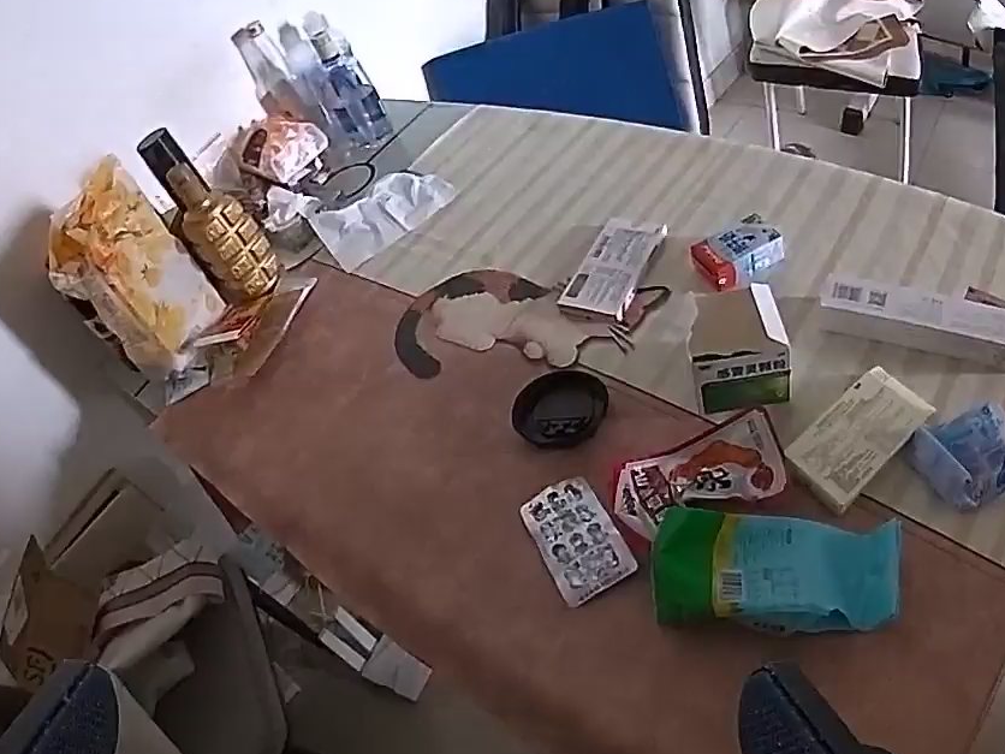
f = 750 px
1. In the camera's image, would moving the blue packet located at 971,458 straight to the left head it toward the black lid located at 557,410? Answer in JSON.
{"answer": "yes"}
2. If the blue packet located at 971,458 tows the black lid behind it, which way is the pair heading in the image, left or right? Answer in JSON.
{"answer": "right"}
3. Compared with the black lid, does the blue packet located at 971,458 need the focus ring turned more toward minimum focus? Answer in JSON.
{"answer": "yes"}
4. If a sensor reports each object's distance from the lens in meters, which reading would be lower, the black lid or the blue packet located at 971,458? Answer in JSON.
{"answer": "the blue packet"}
